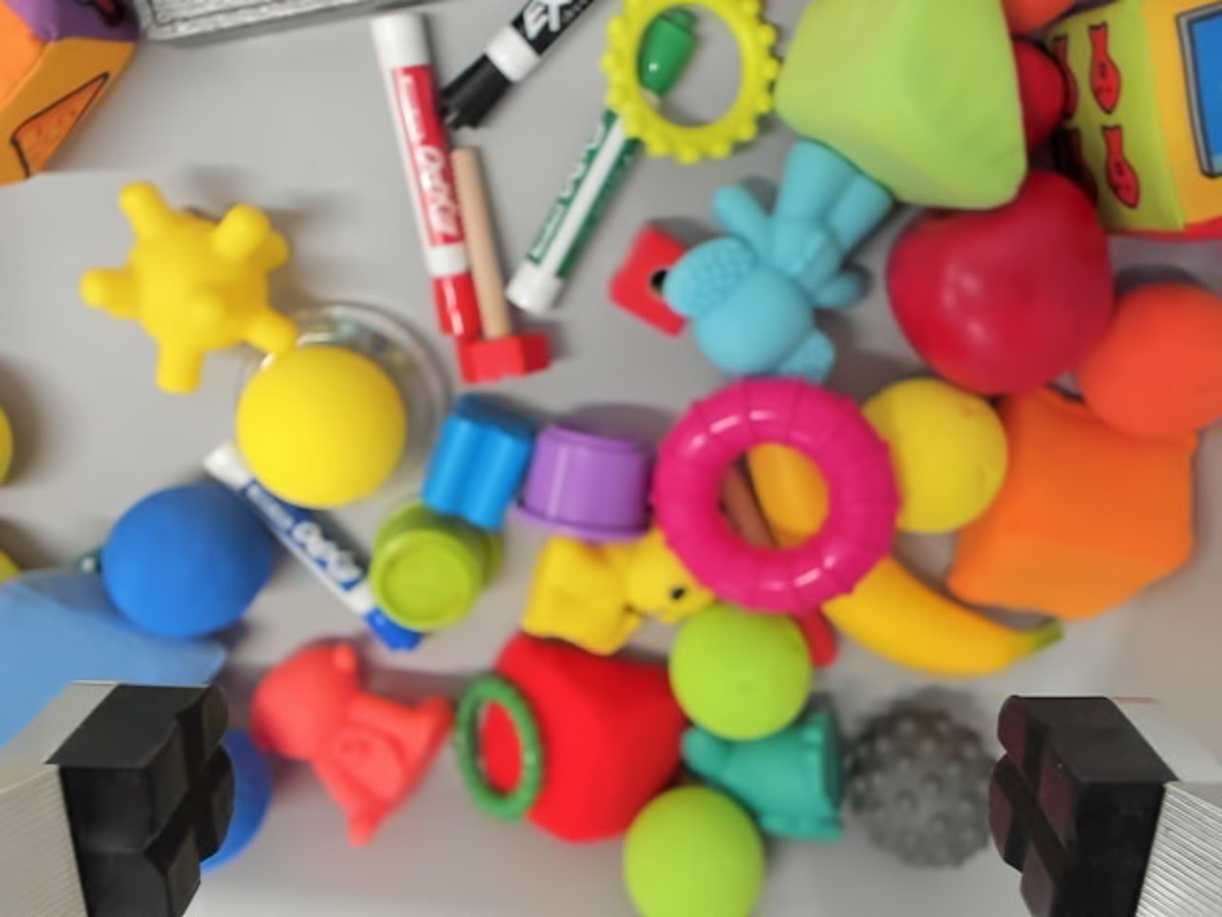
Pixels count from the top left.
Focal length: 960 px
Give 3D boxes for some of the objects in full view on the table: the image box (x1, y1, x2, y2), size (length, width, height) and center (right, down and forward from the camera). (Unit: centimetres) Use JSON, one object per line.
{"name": "yellow spiky toy", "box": [80, 183, 296, 394], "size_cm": [7.2, 5.8, 6.1], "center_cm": [-15.1, -6.6, 36.8]}
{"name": "light blue elephant toy", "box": [664, 141, 894, 382], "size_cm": [8.6, 7.2, 4.1], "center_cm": [6.7, -7.6, 37.6]}
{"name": "purple cup", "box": [519, 424, 653, 543], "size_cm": [5.1, 3.9, 4.6], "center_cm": [-1.0, 0.6, 40.0]}
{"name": "gray spiky ball", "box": [848, 701, 993, 867], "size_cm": [5.5, 5.4, 6.0], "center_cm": [13.6, 14.0, 43.7]}

